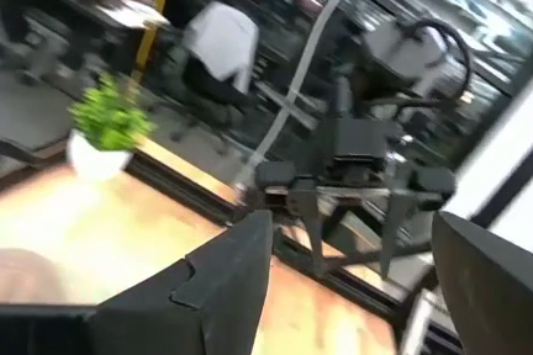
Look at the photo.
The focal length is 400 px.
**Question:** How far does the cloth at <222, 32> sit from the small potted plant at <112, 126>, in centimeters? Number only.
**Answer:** 286.2

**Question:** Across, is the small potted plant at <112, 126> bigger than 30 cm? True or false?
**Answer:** False.

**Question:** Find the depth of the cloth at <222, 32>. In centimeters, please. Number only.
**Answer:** 333.2

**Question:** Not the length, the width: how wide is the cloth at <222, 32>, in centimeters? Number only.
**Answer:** 61.8

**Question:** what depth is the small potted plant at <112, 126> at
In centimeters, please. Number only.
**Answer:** 66.9

